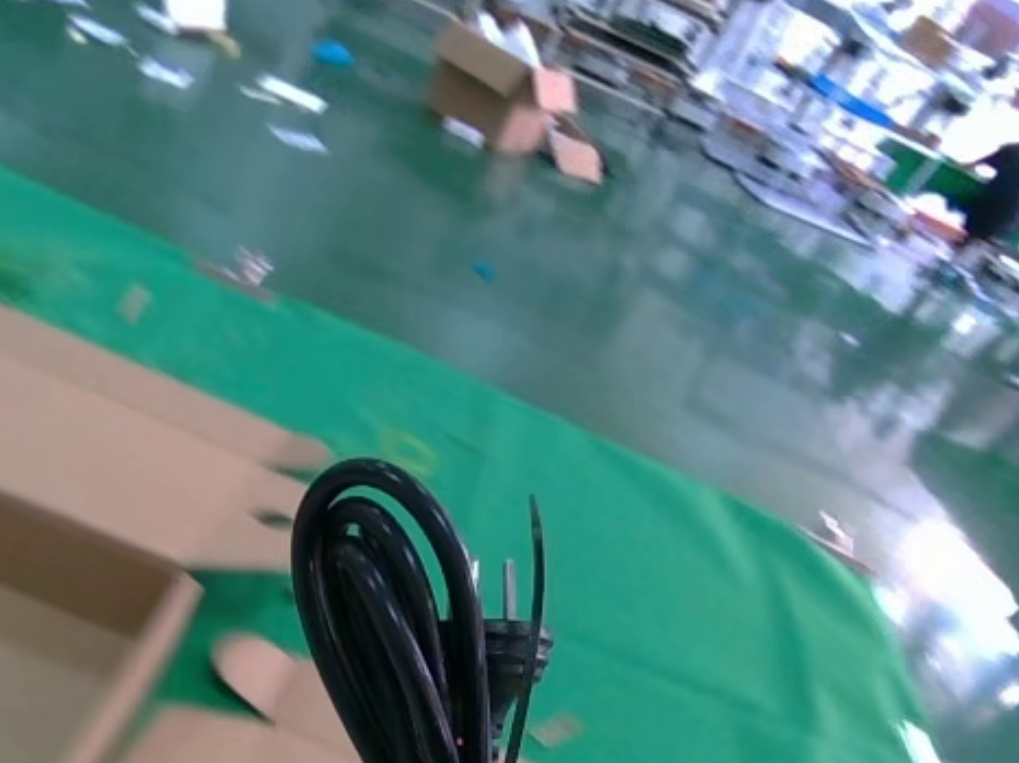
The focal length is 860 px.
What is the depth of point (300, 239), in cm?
275.9
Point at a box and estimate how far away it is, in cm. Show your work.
Position in the image: (486, 86)
Endpoints: (435, 65), (545, 119)
Apparent span = √((545 - 435)² + (119 - 65)²) = 123 px
Actual span ≈ 55.4 cm
Distance = focal length × actual span / apparent span = 860 × 55.4 / 123 = 387.3 cm
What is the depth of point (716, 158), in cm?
607.9
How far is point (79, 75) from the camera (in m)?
2.993
